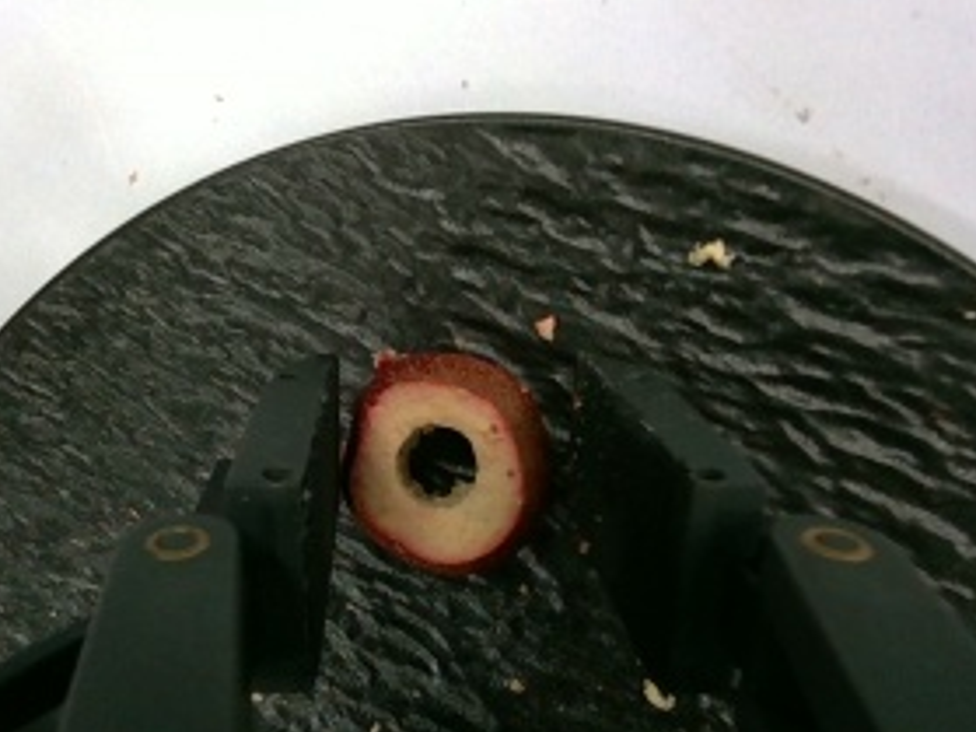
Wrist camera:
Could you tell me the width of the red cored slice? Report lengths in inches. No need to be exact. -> 1 inch
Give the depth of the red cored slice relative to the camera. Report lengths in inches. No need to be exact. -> 4 inches
